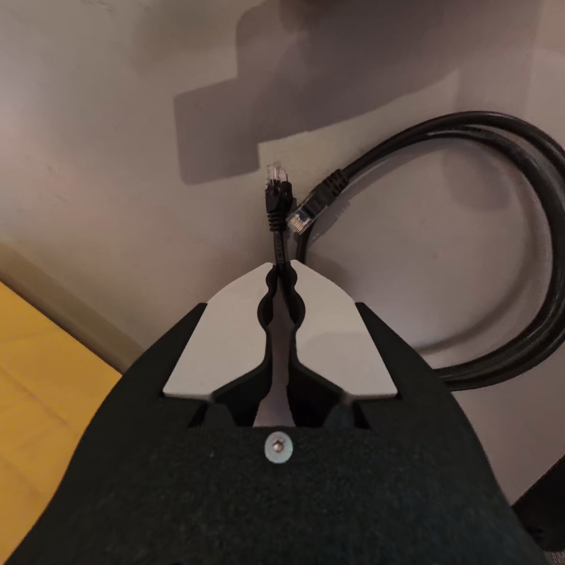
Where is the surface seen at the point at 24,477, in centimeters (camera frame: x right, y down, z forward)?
(-10.4, 7.8, 9.5)

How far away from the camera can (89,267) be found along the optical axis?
0.588ft

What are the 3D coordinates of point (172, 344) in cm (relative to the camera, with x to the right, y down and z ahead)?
(-3.6, 2.0, 7.7)

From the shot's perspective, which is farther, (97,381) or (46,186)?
(46,186)

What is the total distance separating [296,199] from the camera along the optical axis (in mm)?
150

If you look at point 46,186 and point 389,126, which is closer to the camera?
point 389,126

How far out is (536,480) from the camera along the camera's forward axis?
0.456 ft

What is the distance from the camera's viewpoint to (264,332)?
8.2 centimetres

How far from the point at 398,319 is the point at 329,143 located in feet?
0.381

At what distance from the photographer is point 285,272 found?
0.142 metres

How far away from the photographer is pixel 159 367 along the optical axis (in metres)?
0.070

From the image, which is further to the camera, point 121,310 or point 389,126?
point 121,310

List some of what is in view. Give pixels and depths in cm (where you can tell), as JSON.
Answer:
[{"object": "thin black ethernet cord", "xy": [279, 244]}, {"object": "white table", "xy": [122, 153], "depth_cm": 16.8}]

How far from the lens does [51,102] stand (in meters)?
0.174

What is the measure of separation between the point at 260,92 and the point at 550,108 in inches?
6.31

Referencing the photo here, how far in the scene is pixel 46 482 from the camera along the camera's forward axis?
99mm

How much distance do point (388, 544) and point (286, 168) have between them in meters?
0.161

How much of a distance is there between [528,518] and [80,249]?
42.4cm
